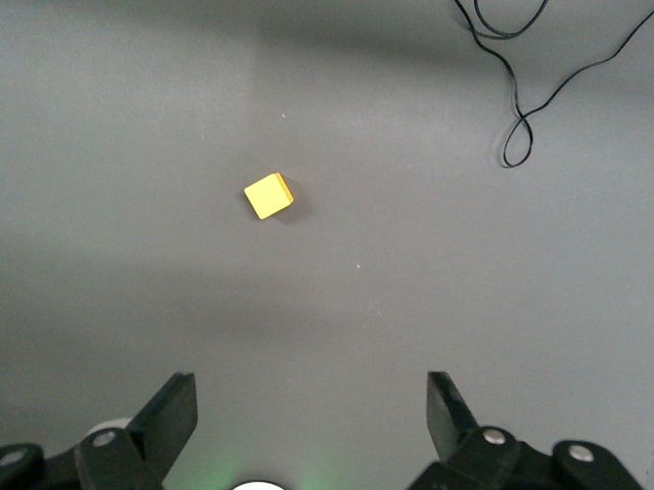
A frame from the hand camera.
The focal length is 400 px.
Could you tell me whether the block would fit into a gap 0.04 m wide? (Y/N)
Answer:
N
